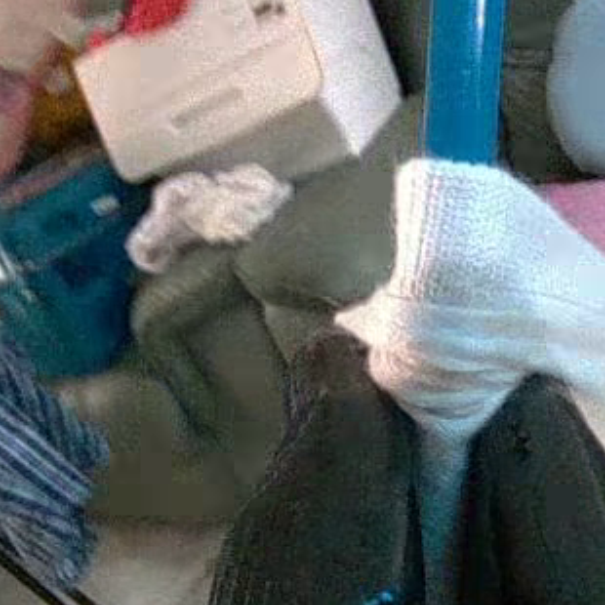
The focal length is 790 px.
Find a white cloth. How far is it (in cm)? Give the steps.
Location: (227, 205)
Edges: (127, 239), (280, 181)
Apparent size = sqrt((280 - 127)**2 + (239 - 181)**2) = 164 px
Physical size ~ 22.5 cm
Depth = focal length * physical size / apparent size = 790 * 22.5 / 164 = 108.4 cm
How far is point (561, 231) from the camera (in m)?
0.082
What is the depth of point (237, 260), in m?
1.033
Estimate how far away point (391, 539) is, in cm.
6.3
